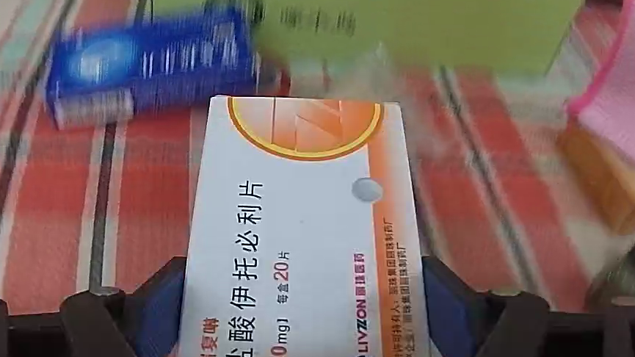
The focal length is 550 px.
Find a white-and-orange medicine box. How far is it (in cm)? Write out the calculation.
Position in the image: (305, 305)
Edges: (187, 260), (421, 261)
Size in the image = sqrt((421 - 187)^2 + (261 - 260)^2) = 234 px
Real size ≈ 6.1 cm
Distance = focal length * real size / size in the image = 550 * 6.1 / 234 = 14.3 cm
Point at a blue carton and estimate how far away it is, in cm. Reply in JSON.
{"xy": [118, 73], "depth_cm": 26.4}
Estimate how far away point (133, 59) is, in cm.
27.0
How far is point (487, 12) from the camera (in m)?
0.328
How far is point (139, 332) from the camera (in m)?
0.103
